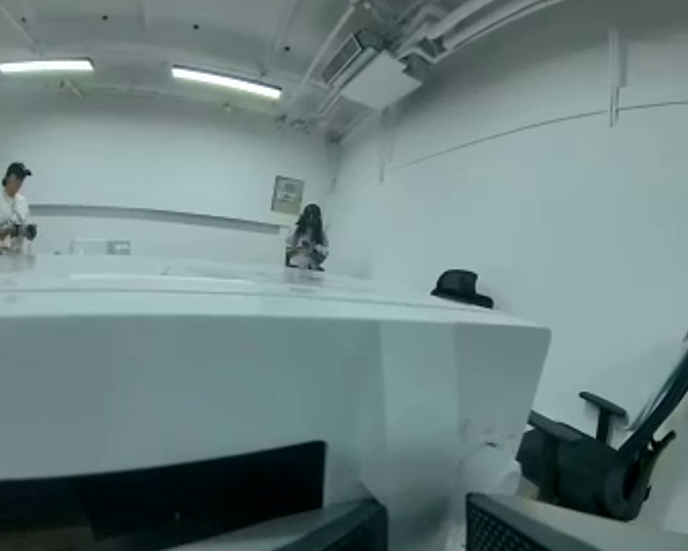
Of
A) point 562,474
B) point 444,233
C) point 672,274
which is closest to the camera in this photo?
point 562,474

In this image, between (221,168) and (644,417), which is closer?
(644,417)

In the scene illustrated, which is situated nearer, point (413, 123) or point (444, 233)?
point (444, 233)

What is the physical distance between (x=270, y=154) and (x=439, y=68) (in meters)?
2.678

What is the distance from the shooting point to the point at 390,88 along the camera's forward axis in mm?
2983

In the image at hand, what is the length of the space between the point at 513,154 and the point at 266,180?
3.650 meters

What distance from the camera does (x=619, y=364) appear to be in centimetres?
102.9

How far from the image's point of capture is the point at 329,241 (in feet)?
15.565

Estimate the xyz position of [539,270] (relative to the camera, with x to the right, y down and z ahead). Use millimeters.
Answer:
(1105, -74, 1560)

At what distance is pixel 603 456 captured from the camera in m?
0.728

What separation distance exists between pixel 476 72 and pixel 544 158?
4.067 ft

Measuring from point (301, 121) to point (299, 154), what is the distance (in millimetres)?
487

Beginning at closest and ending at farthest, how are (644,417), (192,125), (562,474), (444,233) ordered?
(644,417)
(562,474)
(444,233)
(192,125)

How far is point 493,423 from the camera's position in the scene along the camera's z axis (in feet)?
0.382

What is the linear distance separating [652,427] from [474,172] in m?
2.054

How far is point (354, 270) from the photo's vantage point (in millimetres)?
3858

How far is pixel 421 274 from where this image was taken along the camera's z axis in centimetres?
260.9

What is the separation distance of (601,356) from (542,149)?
1.305m

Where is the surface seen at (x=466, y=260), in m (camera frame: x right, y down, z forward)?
(0.869, -0.135, 2.133)

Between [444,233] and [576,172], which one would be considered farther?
[444,233]

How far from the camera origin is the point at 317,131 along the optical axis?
4873mm

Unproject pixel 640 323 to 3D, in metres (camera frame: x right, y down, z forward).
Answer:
(1.314, 0.144, 0.988)

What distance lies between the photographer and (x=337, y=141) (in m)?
5.011
